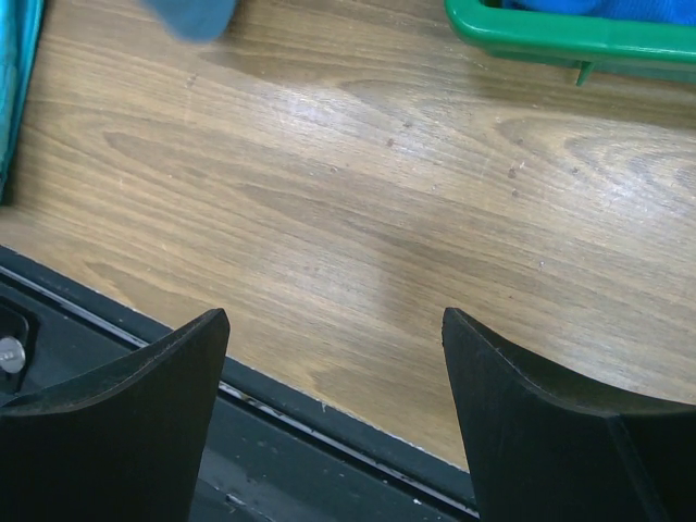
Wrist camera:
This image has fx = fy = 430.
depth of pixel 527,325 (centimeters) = 23
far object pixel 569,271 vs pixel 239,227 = pixel 239,227
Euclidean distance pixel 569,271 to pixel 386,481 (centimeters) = 16
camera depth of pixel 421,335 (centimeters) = 24
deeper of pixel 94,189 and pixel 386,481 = pixel 94,189
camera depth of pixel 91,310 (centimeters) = 32
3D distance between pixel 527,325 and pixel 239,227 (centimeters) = 18
